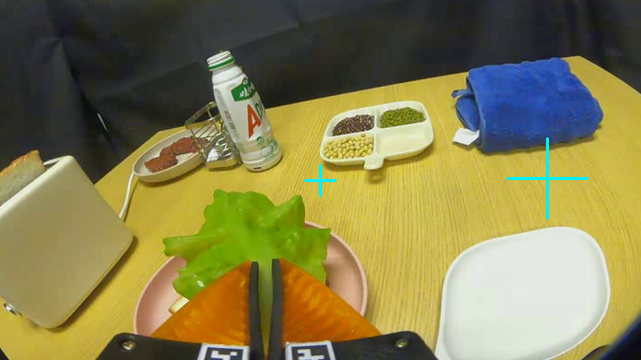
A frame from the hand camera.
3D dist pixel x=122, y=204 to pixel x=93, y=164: 62 cm.
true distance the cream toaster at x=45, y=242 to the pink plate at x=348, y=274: 32 cm.
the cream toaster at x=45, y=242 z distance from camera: 23 cm.
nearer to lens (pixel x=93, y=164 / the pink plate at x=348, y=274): The pink plate at x=348, y=274.
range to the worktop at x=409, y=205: 33 cm.
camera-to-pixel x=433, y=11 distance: 58 cm.
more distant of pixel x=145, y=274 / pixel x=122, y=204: Pixel x=122, y=204.
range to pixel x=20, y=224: 20 cm.
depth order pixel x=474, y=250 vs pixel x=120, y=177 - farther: Pixel x=120, y=177.
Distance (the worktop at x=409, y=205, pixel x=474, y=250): 11 cm.
